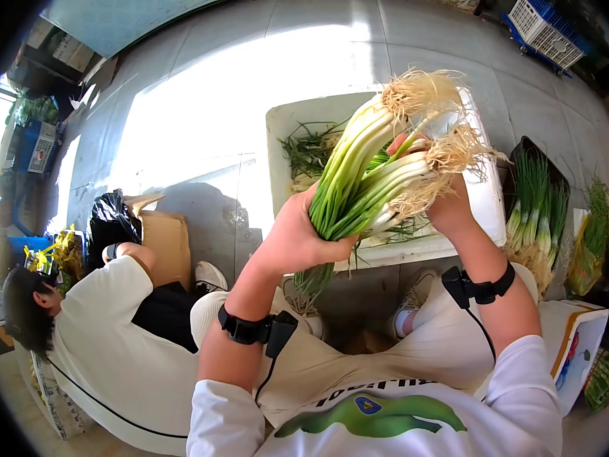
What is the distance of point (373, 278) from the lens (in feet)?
2.51

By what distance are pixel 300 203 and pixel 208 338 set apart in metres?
0.23

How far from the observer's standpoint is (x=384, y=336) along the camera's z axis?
71.6 centimetres

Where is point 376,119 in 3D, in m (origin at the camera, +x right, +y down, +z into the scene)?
(0.049, -0.076, 0.144)

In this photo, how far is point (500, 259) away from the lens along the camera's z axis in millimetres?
214

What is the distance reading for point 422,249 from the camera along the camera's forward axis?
1.491ft

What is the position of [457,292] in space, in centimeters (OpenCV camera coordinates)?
(23.2, 9.7, 29.4)

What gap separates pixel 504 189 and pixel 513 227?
227 mm

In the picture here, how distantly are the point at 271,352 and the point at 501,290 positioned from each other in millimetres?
331

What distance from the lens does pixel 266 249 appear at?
0.26 m

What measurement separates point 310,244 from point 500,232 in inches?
19.69

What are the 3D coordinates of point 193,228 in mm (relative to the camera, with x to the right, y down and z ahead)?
(-457, -4, 886)

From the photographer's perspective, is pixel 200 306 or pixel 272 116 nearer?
pixel 200 306

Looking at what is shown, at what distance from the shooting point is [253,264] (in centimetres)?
27.0

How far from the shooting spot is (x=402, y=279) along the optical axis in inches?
29.29

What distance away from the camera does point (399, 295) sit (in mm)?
745

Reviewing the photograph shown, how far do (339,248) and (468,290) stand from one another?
0.22 meters

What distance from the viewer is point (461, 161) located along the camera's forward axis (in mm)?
136

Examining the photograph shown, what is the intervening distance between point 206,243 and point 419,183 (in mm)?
846
